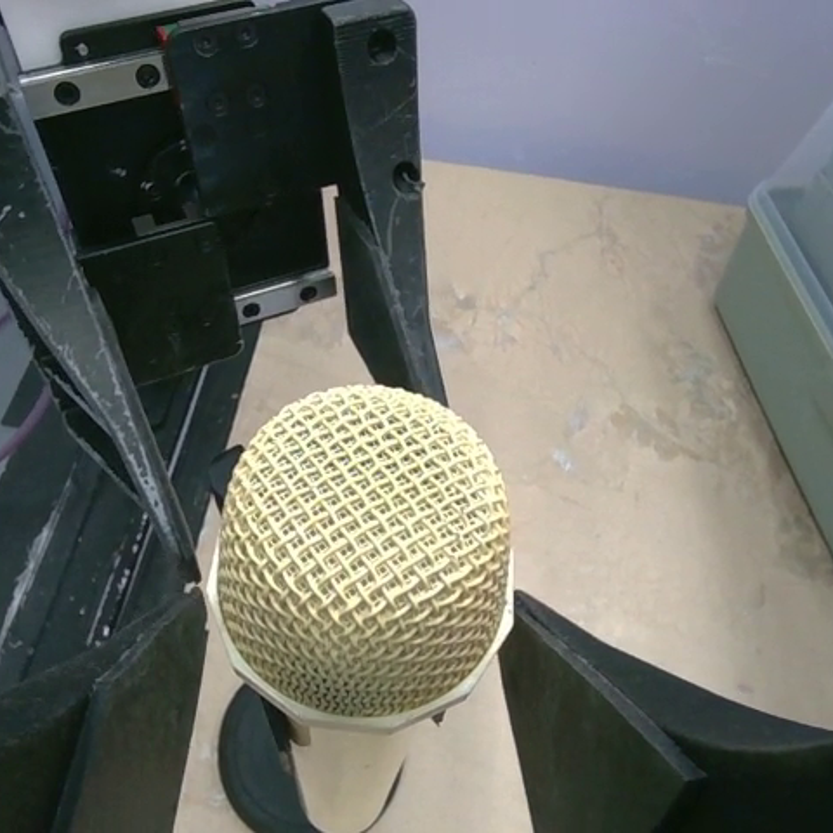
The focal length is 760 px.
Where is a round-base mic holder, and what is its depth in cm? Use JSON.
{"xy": [259, 788], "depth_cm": 42.4}
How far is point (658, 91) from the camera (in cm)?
66.7
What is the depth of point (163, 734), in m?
0.11
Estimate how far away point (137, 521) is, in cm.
52.2
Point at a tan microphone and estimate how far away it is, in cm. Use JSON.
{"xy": [361, 571], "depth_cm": 9.5}
